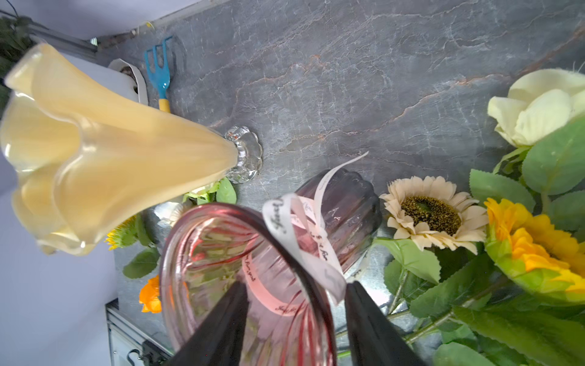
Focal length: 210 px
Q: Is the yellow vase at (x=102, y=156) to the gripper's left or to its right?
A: left
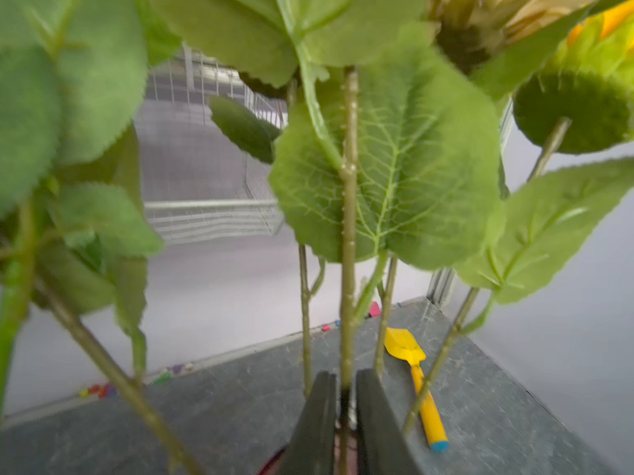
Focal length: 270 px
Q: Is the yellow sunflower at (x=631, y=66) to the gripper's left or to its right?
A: right
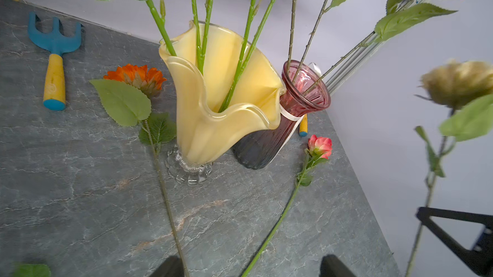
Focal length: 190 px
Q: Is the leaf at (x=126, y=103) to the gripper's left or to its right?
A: left
